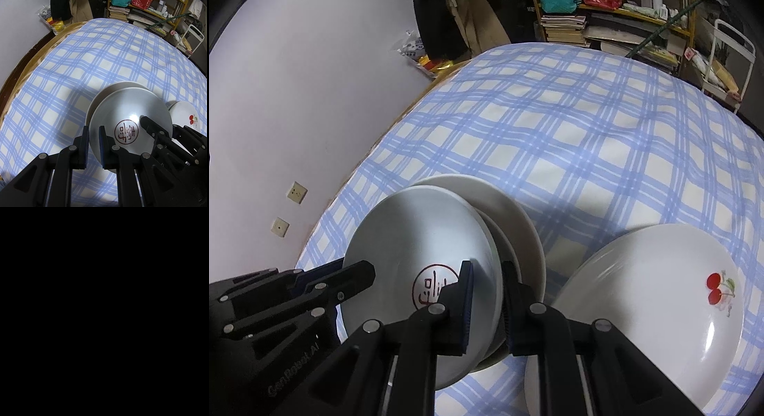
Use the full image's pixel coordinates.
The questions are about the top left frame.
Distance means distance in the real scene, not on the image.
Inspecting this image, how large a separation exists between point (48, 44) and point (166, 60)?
50.0cm

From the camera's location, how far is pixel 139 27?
340 mm

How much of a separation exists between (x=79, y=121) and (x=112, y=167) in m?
0.132

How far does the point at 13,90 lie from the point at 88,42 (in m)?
0.387

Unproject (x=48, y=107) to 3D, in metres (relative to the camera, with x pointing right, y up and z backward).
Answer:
(-0.119, -0.009, -0.188)

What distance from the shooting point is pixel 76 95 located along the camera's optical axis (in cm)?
20.0

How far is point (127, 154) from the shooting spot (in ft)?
0.228

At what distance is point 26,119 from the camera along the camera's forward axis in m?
0.177

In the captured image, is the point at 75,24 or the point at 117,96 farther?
the point at 75,24

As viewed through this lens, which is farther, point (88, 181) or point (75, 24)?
point (75, 24)

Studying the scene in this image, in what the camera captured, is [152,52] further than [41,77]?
Yes

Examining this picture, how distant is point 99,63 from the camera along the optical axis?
232 millimetres

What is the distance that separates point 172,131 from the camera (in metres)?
0.110

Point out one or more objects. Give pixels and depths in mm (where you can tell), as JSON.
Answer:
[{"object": "wider cream bowl", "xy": [97, 99], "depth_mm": 160}, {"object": "white cart", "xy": [191, 38]}, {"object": "tablecloth", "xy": [96, 63], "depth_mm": 231}, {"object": "red round seal", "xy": [129, 121], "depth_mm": 156}]

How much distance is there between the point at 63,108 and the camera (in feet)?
0.621

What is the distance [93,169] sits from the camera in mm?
157

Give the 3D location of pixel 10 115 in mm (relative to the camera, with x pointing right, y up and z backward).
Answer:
(-251, -33, -174)

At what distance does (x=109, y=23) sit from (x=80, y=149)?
0.473 m
